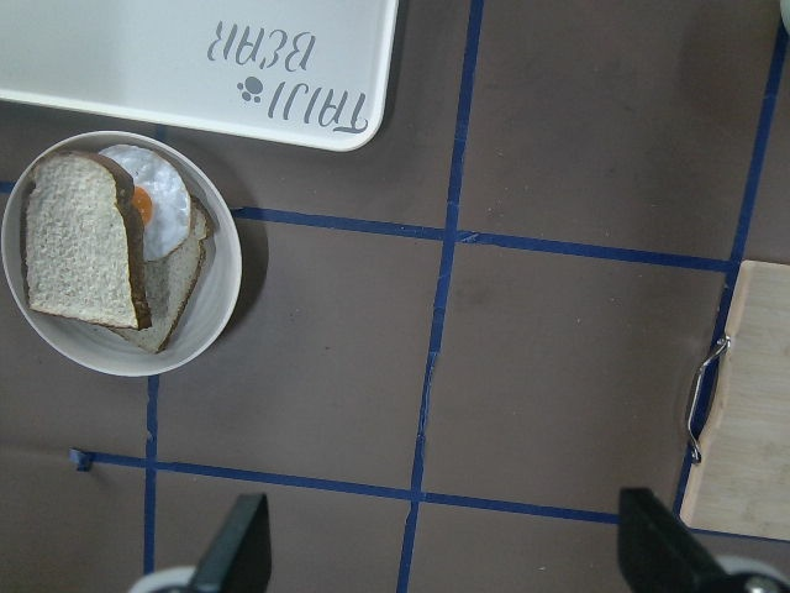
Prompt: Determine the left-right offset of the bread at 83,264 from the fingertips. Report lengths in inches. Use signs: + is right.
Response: -10.4

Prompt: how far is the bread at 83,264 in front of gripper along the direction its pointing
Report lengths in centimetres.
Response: 30.0

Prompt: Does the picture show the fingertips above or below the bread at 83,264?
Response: below

